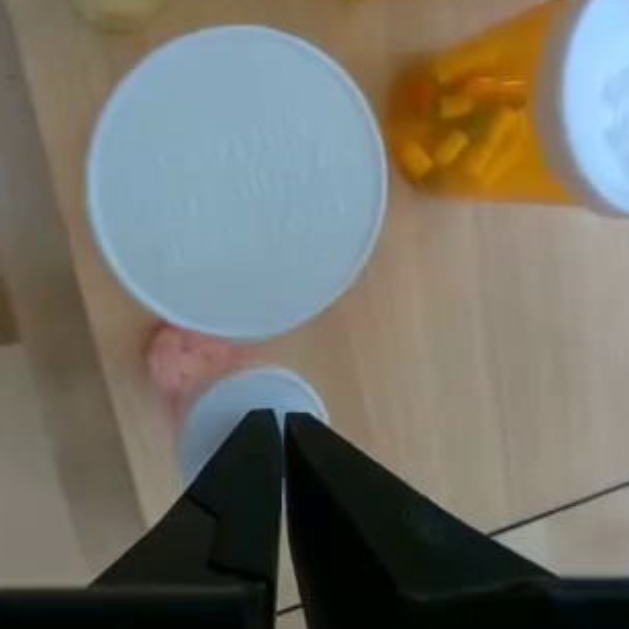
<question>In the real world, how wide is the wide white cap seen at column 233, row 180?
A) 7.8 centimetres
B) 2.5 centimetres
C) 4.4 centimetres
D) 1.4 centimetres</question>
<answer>C</answer>
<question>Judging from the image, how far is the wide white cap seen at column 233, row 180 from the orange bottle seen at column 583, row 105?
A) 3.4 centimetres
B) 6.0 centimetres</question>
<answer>B</answer>
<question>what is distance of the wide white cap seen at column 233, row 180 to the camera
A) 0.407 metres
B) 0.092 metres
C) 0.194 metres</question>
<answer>B</answer>
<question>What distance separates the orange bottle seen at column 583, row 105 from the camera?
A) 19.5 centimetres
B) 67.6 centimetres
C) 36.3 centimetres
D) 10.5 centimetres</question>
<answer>D</answer>
